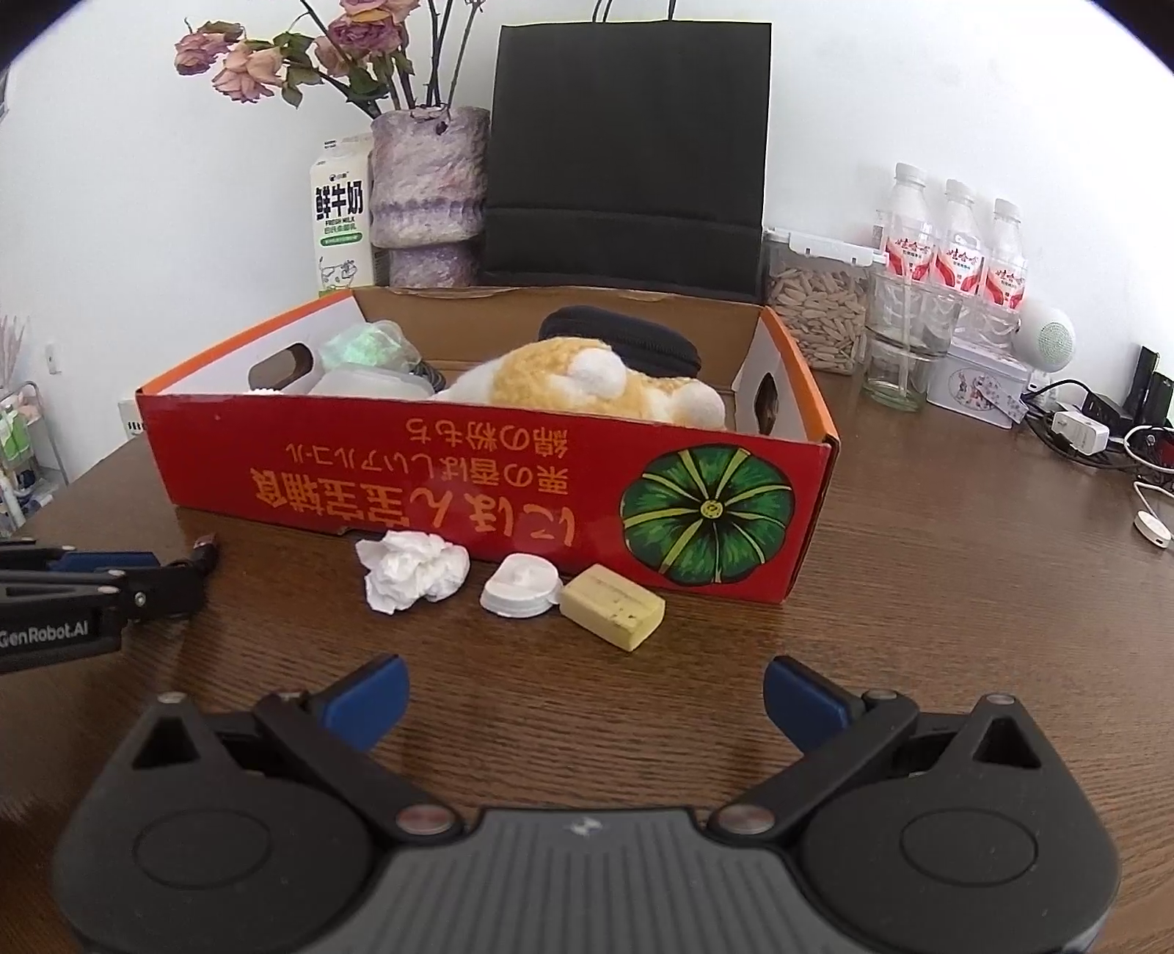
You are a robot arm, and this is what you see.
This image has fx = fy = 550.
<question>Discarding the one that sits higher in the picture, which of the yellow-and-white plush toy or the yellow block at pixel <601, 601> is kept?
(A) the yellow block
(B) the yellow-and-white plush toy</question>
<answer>A</answer>
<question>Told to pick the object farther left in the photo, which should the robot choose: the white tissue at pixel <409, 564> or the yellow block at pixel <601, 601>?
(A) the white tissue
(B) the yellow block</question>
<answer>A</answer>
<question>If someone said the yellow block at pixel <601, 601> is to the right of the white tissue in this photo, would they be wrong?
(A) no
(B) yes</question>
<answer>A</answer>
